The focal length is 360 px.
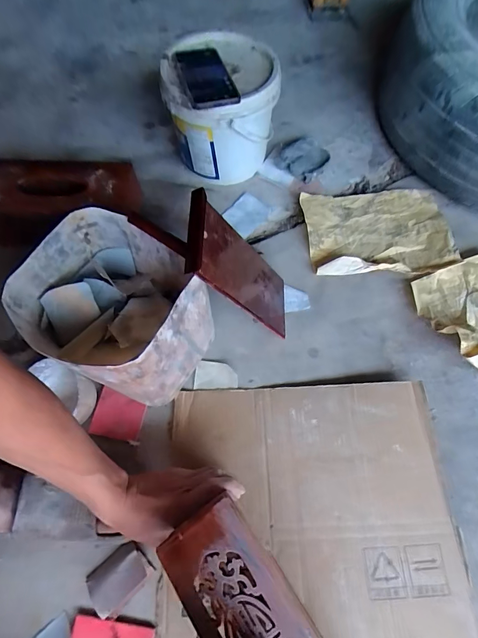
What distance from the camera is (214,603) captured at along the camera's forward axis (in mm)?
359

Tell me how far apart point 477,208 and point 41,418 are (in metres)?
0.786

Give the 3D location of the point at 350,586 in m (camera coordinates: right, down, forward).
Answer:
(0.143, 0.345, 0.464)

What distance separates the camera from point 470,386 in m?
0.572

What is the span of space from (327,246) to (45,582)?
660 millimetres

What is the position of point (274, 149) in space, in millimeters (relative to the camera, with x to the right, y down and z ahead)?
(73, -344, 731)

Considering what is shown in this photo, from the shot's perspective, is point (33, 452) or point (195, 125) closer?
point (33, 452)

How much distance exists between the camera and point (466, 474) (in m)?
0.516

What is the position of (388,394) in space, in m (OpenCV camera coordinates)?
(0.226, 0.113, 0.543)

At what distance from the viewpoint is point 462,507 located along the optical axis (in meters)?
0.502

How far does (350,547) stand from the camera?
0.477 meters

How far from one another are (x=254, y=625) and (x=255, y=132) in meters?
0.677

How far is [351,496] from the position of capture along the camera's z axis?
0.498 m

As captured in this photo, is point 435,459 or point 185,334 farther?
point 435,459

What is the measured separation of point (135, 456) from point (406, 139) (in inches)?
28.83

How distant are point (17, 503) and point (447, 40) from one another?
90.2cm

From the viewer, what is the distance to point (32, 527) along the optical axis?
1.392 feet

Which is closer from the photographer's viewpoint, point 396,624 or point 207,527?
point 207,527

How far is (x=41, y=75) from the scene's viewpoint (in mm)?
885

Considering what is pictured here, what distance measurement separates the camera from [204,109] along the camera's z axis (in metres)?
0.540

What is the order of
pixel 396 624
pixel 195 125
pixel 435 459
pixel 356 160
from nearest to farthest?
pixel 396 624, pixel 435 459, pixel 195 125, pixel 356 160

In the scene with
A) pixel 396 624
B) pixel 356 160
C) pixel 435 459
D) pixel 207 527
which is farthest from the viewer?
pixel 356 160

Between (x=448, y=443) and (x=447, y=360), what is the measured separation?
0.132 m
